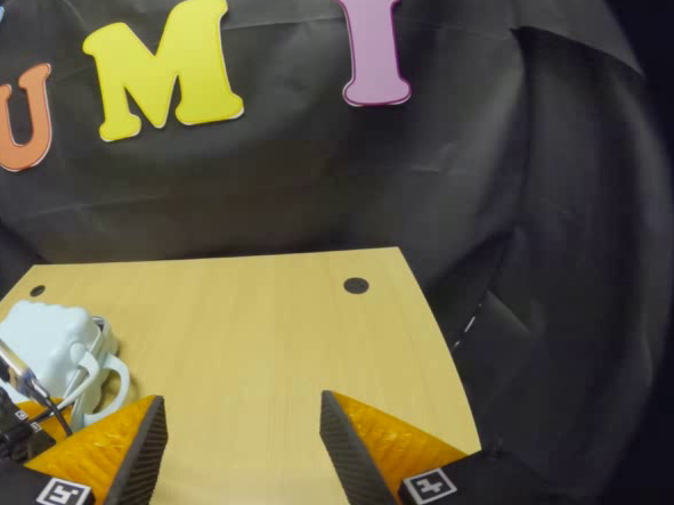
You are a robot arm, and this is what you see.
Out of the black cloth wall at pixel (250, 184) and the wooden table at pixel (250, 333), which is closer in? -> wooden table
how far away is pixel (78, 178) from the wooden table at pixel (250, 333)
Measure in m. Digits only. -> 0.607
I need to know: is pixel (99, 200) over 0.4 metres from the camera? (Y/N) -> Y.
Which is the more distant of pixel (424, 409) and pixel (127, 202)? -> pixel (127, 202)
How far does pixel (96, 76) lie from the point of view of this shot (m)? Digits only. -> 0.629
From the camera, how far is pixel (9, 187) (m)? Digits only. -> 0.700
How far apart are pixel (127, 202) and the black cloth wall at pixel (250, 184) in real space, point to point (m)? Digits only. -> 0.313
Estimate the distance from the camera to pixel (220, 255). Measure in m. Digits only. -> 0.935
